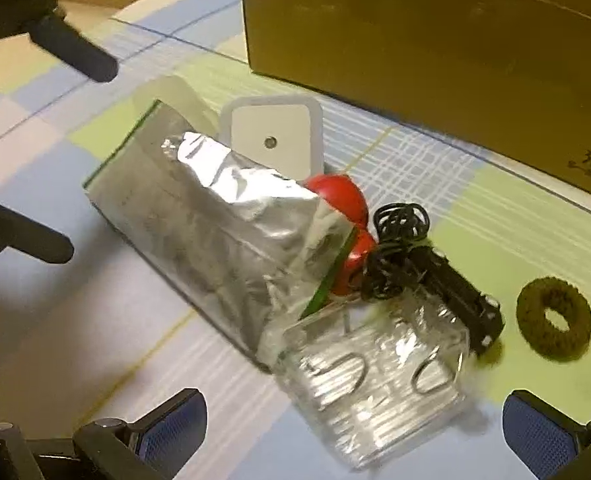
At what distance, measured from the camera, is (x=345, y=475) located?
0.662 feet

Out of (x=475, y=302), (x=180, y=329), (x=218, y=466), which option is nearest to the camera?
(x=218, y=466)

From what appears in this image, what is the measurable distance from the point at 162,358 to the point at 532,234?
23.6 cm

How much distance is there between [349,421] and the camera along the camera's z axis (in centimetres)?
20.8

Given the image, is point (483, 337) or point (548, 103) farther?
point (548, 103)

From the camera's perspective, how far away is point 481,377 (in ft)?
0.75

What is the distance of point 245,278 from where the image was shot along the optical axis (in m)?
0.23

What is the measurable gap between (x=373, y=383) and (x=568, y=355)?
0.371ft

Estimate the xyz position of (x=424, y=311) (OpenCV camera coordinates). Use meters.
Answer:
(0.058, 0.032, 0.217)

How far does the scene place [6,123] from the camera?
0.41 metres

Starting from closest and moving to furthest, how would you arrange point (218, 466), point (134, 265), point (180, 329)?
1. point (218, 466)
2. point (180, 329)
3. point (134, 265)

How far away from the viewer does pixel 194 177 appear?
0.26 meters

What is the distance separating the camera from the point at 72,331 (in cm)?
25.8

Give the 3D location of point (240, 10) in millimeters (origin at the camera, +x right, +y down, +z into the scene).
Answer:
(-70, -267, 531)

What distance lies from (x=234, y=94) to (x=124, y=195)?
163 mm

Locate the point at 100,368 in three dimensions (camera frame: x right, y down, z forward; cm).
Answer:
(-10.5, 6.5, 24.2)

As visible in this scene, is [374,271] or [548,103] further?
[548,103]

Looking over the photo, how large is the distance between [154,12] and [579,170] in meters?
0.50

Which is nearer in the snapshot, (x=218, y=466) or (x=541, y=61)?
(x=218, y=466)

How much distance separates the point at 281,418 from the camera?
8.74 inches

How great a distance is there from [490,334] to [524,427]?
0.12m

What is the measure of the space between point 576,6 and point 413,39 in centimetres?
22.8

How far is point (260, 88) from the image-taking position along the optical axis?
16.26 inches
